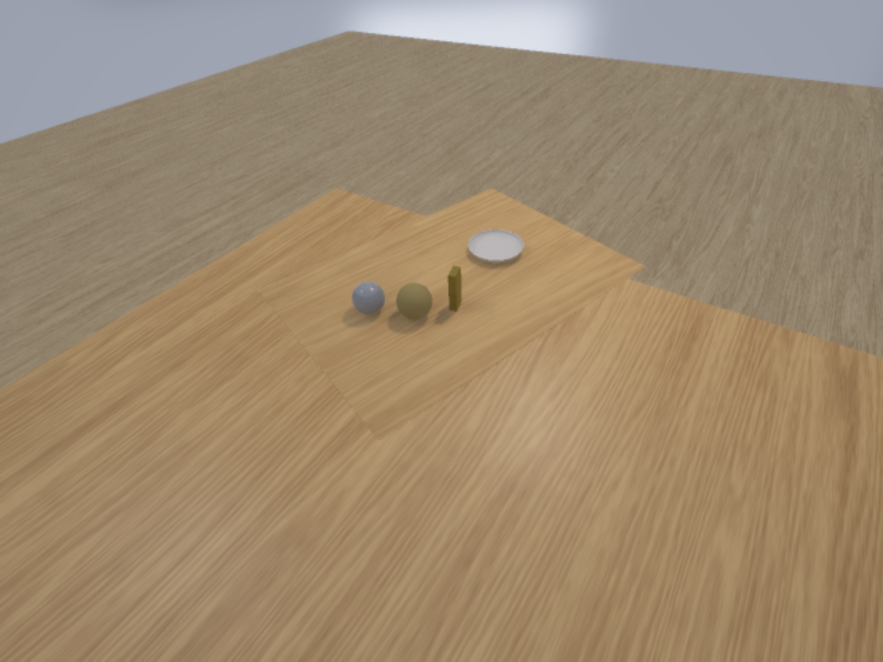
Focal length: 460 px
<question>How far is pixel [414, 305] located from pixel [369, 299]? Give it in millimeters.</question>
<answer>55</answer>
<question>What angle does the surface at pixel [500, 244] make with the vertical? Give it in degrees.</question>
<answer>88</answer>
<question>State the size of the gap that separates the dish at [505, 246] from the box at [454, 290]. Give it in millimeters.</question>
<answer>80</answer>
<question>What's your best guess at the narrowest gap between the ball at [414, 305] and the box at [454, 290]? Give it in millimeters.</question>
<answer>20</answer>
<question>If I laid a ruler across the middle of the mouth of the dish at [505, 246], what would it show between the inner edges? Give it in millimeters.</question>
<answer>74</answer>
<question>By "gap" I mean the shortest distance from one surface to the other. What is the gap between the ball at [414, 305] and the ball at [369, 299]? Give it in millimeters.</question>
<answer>15</answer>
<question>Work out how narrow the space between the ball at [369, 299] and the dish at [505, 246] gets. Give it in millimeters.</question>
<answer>142</answer>
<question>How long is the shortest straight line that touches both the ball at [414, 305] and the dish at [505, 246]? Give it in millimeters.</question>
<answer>107</answer>
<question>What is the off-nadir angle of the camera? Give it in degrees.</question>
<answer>46</answer>
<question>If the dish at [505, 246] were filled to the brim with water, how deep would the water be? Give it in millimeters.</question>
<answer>9</answer>
